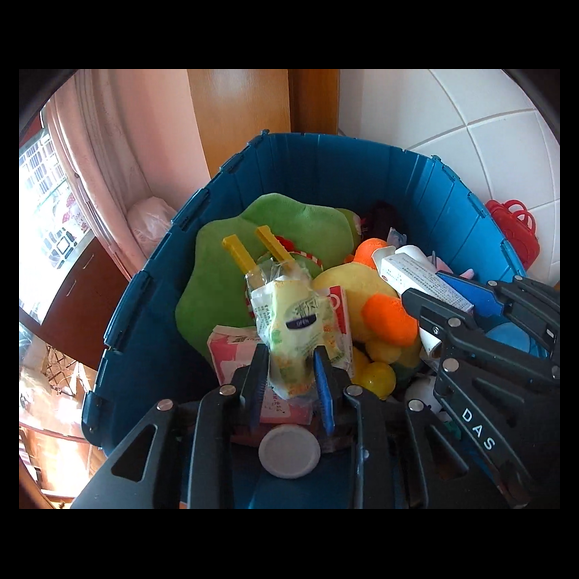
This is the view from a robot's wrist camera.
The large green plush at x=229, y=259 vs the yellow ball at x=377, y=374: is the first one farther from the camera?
yep
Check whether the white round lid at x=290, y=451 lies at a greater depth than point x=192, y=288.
nope
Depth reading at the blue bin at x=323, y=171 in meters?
0.383
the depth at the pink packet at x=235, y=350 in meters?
0.138
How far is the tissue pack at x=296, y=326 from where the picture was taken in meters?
0.114
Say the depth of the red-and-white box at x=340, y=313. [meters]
0.142
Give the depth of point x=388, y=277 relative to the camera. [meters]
0.154
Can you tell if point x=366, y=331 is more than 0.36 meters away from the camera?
nope
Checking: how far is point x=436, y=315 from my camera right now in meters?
0.102
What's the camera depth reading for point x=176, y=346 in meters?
0.153
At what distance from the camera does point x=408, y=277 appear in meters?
0.137
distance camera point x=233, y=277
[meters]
0.169
